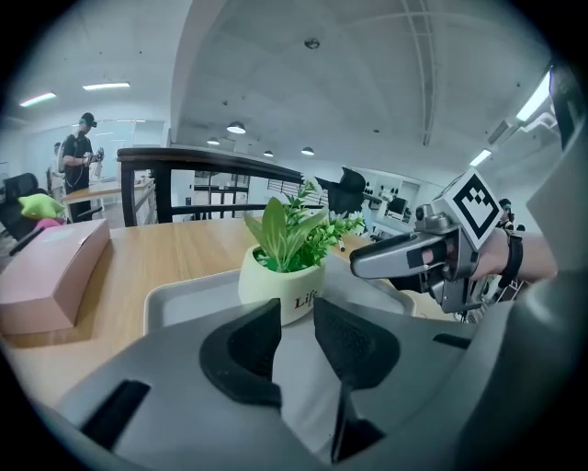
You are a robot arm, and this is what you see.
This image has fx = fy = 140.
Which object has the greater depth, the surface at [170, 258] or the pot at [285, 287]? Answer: The surface at [170, 258].
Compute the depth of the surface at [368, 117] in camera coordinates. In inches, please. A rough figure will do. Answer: 131 inches.
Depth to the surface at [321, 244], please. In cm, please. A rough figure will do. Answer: 16 centimeters.
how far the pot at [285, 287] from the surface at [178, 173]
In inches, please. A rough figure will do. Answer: 293 inches.
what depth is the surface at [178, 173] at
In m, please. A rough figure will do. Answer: 4.78 meters.
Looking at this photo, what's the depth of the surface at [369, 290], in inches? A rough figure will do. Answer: 11 inches.
